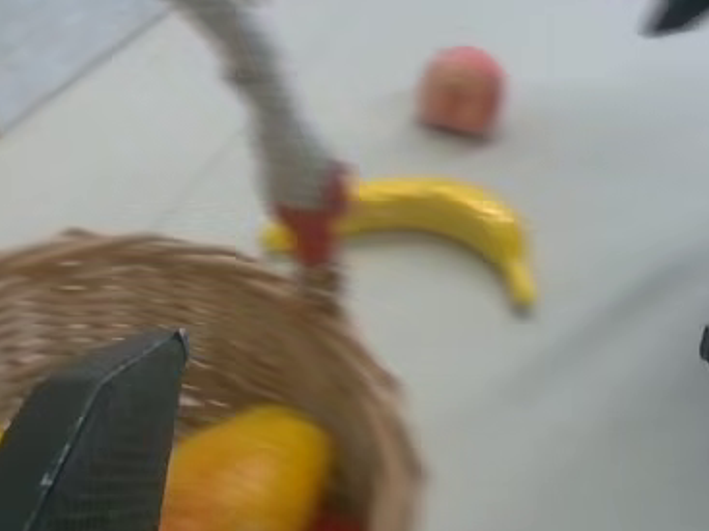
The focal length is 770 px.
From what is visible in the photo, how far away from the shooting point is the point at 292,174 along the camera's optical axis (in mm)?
199

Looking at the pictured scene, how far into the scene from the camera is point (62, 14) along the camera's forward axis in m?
0.550

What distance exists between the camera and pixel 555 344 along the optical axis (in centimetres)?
38.4

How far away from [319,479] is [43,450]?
0.588 ft

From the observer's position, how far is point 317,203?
0.206 meters

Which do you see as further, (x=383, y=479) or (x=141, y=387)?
(x=383, y=479)

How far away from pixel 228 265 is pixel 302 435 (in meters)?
0.064

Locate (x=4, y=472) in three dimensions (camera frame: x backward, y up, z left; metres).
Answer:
(-0.064, -0.018, 0.030)

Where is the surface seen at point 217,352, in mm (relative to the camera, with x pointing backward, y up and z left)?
(-283, -32, 51)

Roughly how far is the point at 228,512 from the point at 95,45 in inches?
18.41

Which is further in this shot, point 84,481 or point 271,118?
point 271,118

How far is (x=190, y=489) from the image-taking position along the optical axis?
0.222 metres

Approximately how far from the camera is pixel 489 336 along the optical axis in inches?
15.19

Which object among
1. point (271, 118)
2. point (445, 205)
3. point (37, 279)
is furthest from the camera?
point (445, 205)

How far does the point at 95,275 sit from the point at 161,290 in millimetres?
24

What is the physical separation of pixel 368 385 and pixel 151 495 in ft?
0.495

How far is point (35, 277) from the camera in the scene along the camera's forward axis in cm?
26.7

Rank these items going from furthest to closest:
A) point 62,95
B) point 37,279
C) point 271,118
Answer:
point 62,95 → point 37,279 → point 271,118

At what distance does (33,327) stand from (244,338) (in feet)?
0.258

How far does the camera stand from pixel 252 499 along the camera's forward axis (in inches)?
8.71

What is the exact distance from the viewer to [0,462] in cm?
6.5

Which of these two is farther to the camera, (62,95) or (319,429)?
(62,95)

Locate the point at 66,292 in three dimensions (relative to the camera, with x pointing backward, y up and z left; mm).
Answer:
(-274, -10, 104)
